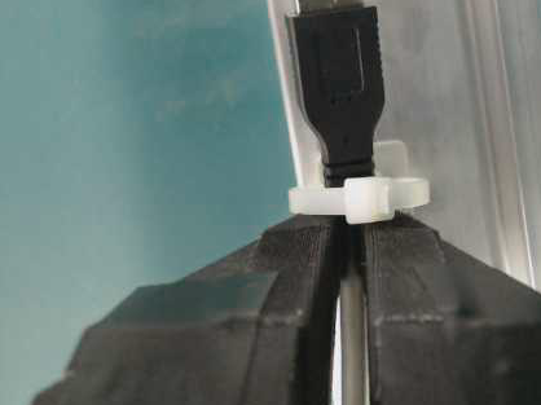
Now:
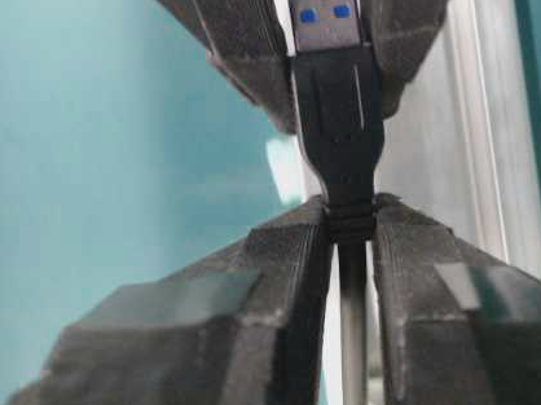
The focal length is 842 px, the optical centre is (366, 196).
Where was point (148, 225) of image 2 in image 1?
[98, 19]
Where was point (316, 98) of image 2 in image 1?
moved
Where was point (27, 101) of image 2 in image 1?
out of view
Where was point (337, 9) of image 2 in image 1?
moved
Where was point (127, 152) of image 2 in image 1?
out of view
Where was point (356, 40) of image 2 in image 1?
moved
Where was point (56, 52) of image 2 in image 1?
out of view
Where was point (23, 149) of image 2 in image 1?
out of view
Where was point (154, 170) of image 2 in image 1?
out of view
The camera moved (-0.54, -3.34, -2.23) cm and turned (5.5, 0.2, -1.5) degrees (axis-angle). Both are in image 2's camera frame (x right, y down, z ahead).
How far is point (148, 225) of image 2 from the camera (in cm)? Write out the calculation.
In image 1: (98, 19)
Lens distortion: small
Corrected for the turn = (98, 19) rotated by (-5.5, -0.2, 1.5) degrees = (103, 95)
Shift in y = 95 − 225 = -130 px
Pixels from centre = 95 − 196 = -101 px
Depth = (focal length × move down − pixels from centre × move ahead) / shift = (842 × (-3.34) − (-101) × (-2.23)) / (-130) = (-2812.28 − 225.23) / (-130) = -3037.51 / (-130) = 23.4 cm
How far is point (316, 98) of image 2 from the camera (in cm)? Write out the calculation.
In image 1: it moved, so can't triangulate
Estimated depth ≈ 14.4 cm
